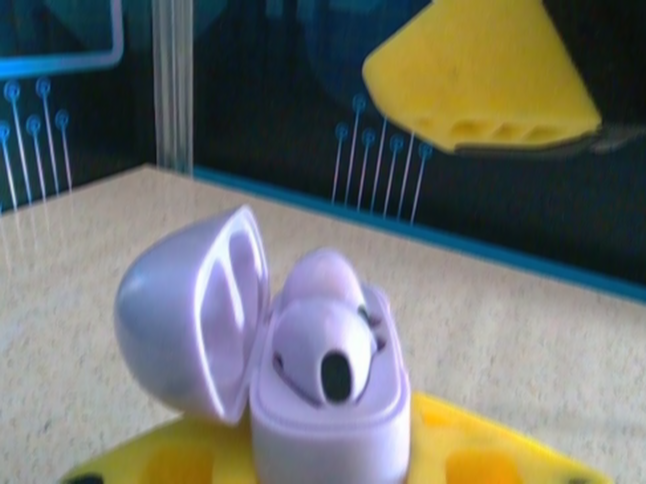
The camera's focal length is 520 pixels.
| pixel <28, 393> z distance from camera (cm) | 33.0 |
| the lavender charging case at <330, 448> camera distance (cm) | 5.6 |
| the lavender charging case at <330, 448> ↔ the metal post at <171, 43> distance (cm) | 72.3 |
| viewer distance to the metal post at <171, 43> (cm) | 68.7 |
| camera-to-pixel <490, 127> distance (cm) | 13.0 |
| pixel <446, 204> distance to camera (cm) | 62.8 |
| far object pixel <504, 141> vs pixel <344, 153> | pixel <344, 153> |
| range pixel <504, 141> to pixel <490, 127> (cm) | 1.1 |
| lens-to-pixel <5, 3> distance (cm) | 50.4 |
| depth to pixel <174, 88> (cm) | 71.2 |
